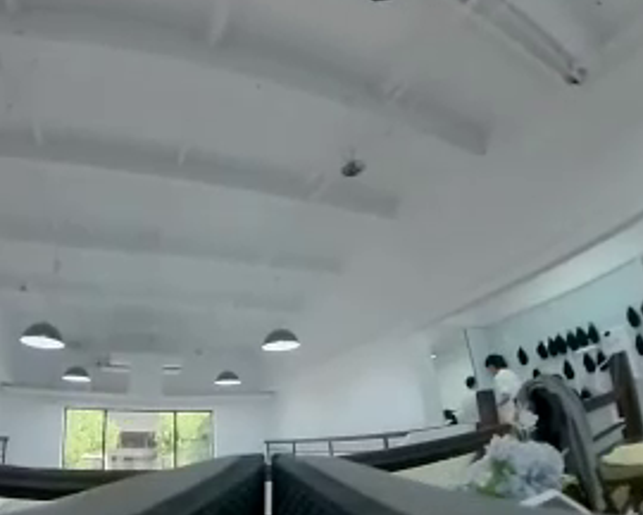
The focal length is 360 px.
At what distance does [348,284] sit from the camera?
5.785 m

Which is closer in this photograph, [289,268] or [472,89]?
[472,89]

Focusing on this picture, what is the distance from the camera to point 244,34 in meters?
2.416

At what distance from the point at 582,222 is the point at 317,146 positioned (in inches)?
101.72

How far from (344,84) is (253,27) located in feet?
3.036

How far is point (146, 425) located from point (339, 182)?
5.527 meters

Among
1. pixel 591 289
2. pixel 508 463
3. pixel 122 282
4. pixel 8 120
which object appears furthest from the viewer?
pixel 122 282

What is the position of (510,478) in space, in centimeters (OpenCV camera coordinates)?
(24.7, 27.2, 39.3)

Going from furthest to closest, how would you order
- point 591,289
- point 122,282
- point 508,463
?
point 122,282 > point 591,289 > point 508,463

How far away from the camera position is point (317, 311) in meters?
6.506

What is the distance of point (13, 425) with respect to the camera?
475.7 cm

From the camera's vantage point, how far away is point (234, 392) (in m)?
6.818

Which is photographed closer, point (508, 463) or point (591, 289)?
point (508, 463)

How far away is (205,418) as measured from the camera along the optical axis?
6295 millimetres

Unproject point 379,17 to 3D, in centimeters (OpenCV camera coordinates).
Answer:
(47.8, -177.2, 242.8)

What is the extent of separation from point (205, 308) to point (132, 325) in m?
1.423

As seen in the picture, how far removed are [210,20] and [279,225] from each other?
2818mm

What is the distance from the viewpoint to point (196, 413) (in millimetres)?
6250

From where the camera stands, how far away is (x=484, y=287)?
3.685m

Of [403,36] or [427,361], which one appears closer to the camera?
[403,36]

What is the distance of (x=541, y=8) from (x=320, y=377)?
594.8 cm

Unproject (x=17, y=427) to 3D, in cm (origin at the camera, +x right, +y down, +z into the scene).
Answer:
(-553.4, 319.5, 478.7)

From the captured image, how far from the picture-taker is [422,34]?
8.430ft
